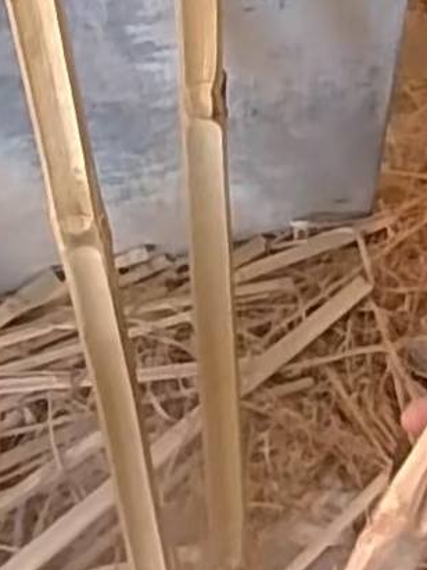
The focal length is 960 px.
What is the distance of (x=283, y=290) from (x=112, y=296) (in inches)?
15.82

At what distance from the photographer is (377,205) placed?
1.187 metres

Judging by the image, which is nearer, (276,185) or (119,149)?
(119,149)

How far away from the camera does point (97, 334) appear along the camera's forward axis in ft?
2.571

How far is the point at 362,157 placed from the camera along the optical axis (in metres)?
1.081

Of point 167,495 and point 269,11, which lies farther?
point 167,495

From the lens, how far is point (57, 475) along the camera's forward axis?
40.59 inches

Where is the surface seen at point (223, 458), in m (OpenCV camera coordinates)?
(0.009, 0.151, 0.877)

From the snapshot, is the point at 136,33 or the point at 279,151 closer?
the point at 136,33

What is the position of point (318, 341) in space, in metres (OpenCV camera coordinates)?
(0.117, 0.062, 1.099)

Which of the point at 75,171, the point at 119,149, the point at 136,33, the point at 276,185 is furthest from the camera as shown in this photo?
the point at 276,185

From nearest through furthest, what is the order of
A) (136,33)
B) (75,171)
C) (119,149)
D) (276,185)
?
(75,171)
(136,33)
(119,149)
(276,185)

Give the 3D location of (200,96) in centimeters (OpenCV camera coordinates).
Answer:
(-1.0, -14.2, 71.6)

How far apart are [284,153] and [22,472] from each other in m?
0.438

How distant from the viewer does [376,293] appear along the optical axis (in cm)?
111.9

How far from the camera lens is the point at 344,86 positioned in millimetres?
974

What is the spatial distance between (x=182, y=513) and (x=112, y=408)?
0.870 ft

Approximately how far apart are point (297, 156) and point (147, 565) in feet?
1.458

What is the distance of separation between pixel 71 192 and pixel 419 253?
21.49 inches

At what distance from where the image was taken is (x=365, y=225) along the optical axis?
1165mm

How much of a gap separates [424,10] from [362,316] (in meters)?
0.578

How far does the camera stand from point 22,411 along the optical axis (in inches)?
42.39

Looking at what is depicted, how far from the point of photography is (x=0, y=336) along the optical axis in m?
1.091
